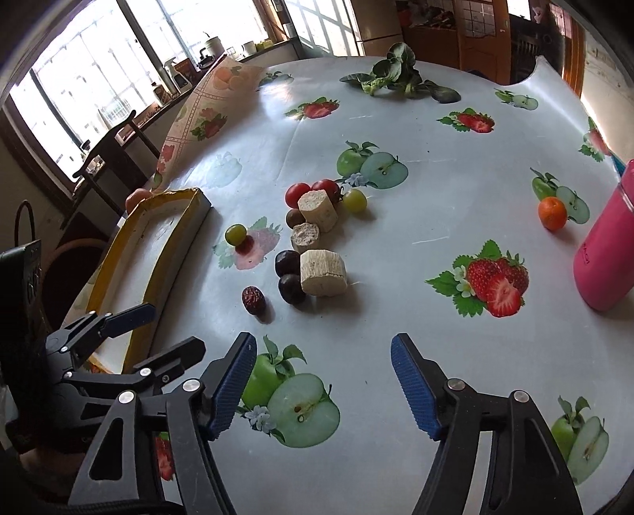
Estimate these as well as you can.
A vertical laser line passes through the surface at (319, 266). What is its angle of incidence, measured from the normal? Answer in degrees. 10°.
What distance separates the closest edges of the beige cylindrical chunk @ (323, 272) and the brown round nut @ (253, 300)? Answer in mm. 43mm.
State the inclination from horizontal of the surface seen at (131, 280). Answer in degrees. 4°.
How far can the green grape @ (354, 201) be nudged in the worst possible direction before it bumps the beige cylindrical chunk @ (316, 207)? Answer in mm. 12mm.
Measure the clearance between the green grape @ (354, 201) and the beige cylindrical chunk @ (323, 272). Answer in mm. 69mm.
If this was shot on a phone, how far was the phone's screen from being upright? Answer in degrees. 50°.
